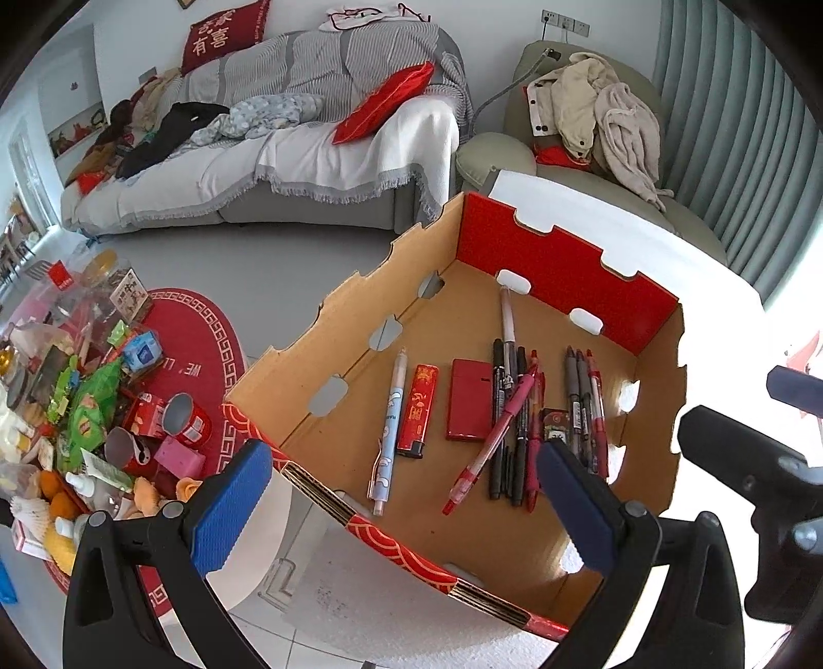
Question: What does the red flat case @ (469, 399) measure across? Roughly is fine.
Answer: 3cm

Question: In three-dimensional space, how far apart are the red flat case @ (469, 399) and the red lighter @ (418, 412)?
A. 7cm B. 4cm
Answer: B

Question: From where the camera stands, is the pink pen @ (494, 443) or the cardboard box @ (360, 330) closer?
A. the pink pen B. the cardboard box
Answer: A

Question: How far away does the light-blue pen @ (387, 430) sit from the point where this was shot?
A. 40cm B. 72cm C. 12cm D. 22cm
Answer: D

